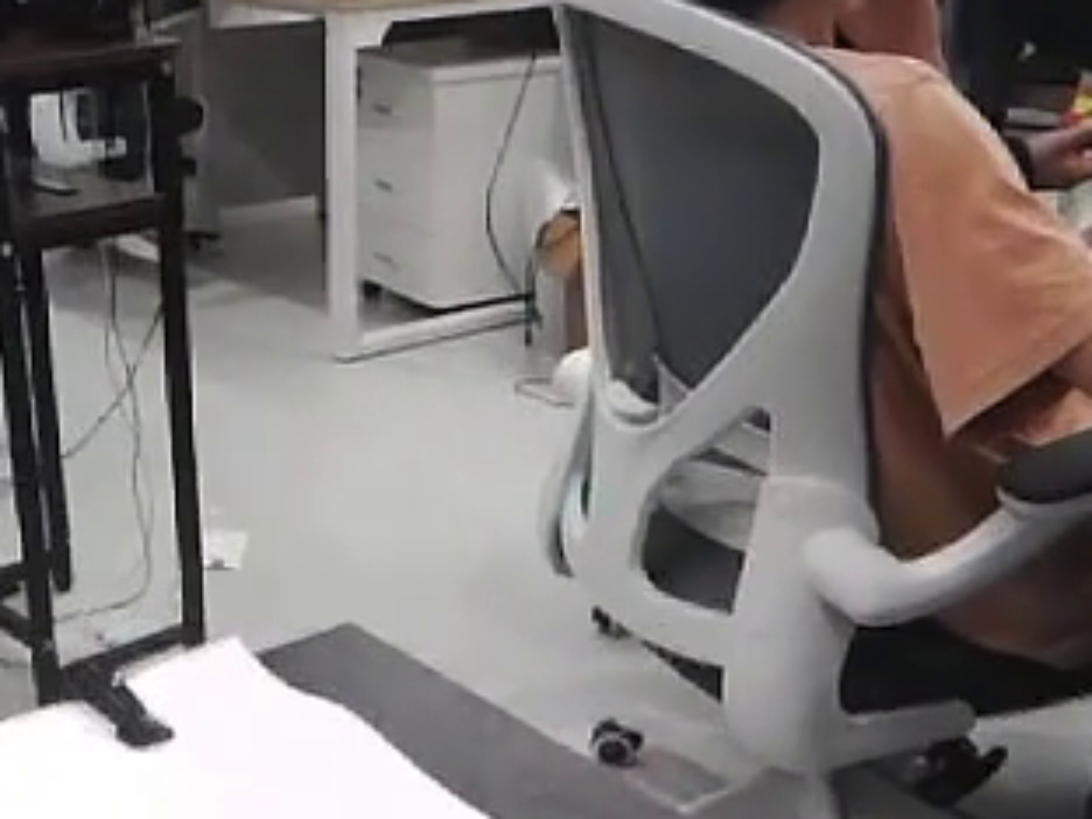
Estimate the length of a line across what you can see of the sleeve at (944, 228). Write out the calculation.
Actual size ≈ 19.4 cm
Edge pixels: (886, 150), (1048, 369)
Apparent size = √((1048 - 886)² + (369 - 150)²) = 272 px
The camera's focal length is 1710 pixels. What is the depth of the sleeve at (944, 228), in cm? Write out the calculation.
Depth = focal length × actual size / apparent size = 1710 × 19.4 / 272 = 122.0 cm
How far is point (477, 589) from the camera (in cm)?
264.5
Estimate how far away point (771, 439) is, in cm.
140.7
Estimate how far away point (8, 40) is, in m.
2.061
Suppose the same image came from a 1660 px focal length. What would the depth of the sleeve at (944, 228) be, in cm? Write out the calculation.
Depth = focal length × actual size / apparent size = 1660 × 19.4 / 272 = 118.4 cm
